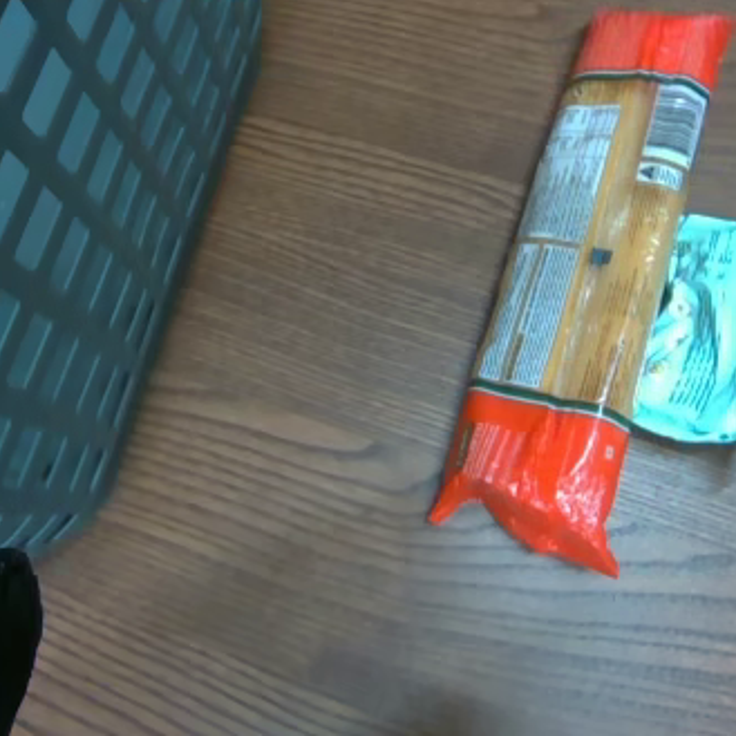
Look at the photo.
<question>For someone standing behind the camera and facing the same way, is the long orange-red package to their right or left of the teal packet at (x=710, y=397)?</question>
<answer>Left</answer>
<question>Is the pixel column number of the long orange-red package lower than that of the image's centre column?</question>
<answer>No</answer>
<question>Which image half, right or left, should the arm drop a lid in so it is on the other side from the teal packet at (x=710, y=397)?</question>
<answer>Left</answer>
